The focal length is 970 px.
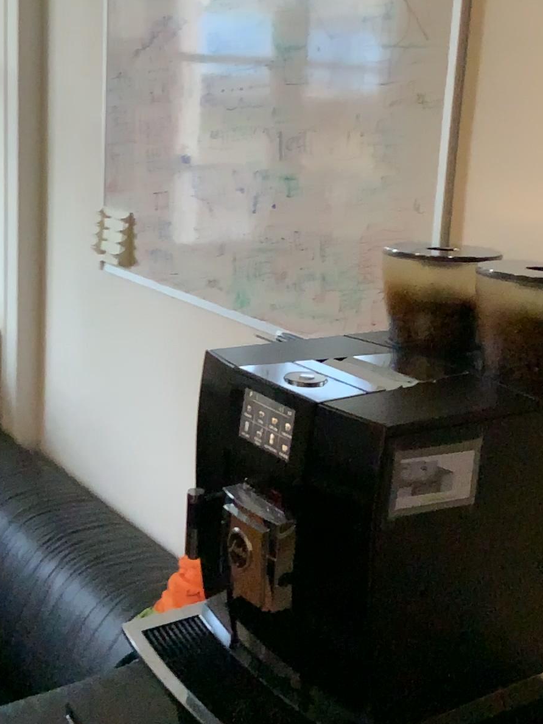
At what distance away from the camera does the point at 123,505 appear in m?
2.39

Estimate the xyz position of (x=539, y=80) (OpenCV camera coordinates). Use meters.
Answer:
(0.35, -0.37, 1.24)

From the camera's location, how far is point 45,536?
7.46ft

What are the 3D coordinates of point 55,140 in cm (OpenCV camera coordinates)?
(-60, -61, 262)

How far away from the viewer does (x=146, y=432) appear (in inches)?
90.0

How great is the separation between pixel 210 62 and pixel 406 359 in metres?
0.94

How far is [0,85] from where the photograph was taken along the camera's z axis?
291cm

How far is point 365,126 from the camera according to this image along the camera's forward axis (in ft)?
4.97

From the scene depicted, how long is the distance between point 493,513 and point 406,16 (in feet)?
2.55

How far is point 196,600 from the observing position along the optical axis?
5.01ft

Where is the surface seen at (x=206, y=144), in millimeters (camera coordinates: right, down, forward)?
(-133, -441, 1940)

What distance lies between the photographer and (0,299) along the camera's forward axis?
310cm

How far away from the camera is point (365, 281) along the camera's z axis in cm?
156

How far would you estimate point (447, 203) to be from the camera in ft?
4.62

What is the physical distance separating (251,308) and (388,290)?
0.66m
